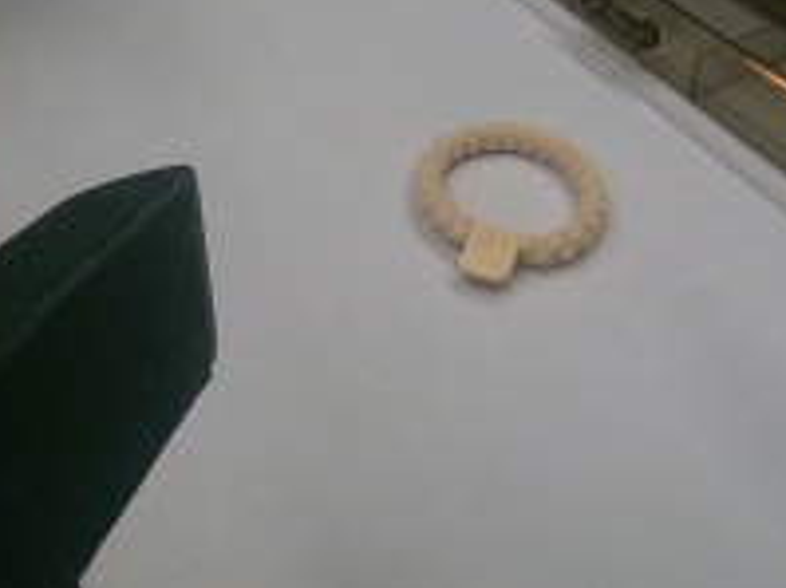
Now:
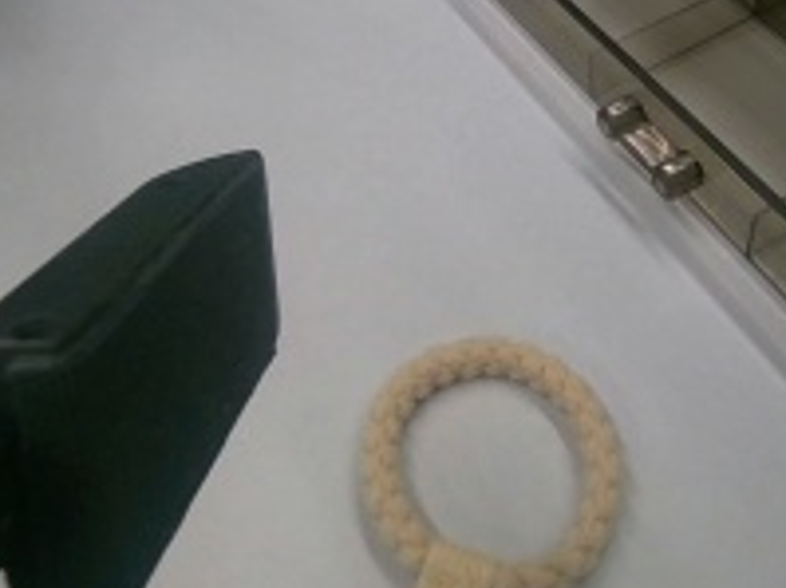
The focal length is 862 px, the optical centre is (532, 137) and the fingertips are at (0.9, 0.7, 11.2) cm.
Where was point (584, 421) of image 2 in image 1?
[579, 167]
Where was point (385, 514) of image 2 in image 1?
[438, 207]
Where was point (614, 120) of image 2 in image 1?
[593, 8]
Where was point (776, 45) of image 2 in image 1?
out of view
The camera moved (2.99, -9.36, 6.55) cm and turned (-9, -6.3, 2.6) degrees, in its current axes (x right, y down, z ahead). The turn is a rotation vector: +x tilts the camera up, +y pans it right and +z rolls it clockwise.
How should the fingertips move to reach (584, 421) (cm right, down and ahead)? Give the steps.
Same point in image 1: (579, 167)
Lens distortion: small
Corrected for the turn = (579, 167) rotated by (9, 6.3, -2.6) degrees = (674, 26)
Shift in y = 26 - 421 = -395 px
Pixels from centre = 26 - 137 = -111 px
Depth = (focal length * move down - pixels from centre * move ahead) / shift = (862 * (-9.36) - (-111) * 6.55) / (-395) = (-8068.32 - (-727.05)) / (-395) = -7341.27 / (-395) = 18.6 cm
Right of the camera = (x - centre x) * depth / focal length = (584 - 532) * 18.6 / 862 = 1.1 cm
Down from the camera = (y - centre y) * depth / focal length = (421 - 137) * 18.6 / 862 = 6.1 cm
From the fingertips = (right, down, depth) - fingertips = (1.1, 6.1, 18.6) - (0.9, 0.7, 11.2) = (0.2, 5.4, 7.4) cm
If I closed now, would that point be between the fingertips? no
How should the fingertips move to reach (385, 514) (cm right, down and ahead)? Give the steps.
Same point in image 1: (438, 207)
Lens distortion: small
Corrected for the turn = (438, 207) rotated by (9, 6.3, -2.6) degrees = (534, 73)
Shift in y = 73 - 514 = -441 px
Pixels from centre = 73 - 137 = -64 px
Depth = (focal length * move down - pixels from centre * move ahead) / shift = (862 * (-9.36) - (-64) * 6.55) / (-441) = (-8068.32 - (-419.2)) / (-441) = -7649.12 / (-441) = 17.3 cm
Right of the camera = (x - centre x) * depth / focal length = (385 - 532) * 17.3 / 862 = -3.0 cm
Down from the camera = (y - centre y) * depth / focal length = (514 - 137) * 17.3 / 862 = 7.6 cm
From the fingertips = (right, down, depth) - fingertips = (-3.0, 7.6, 17.3) - (0.9, 0.7, 11.2) = (-3.9, 6.9, 6.1) cm
If I closed now, would that point be between the fingertips? no
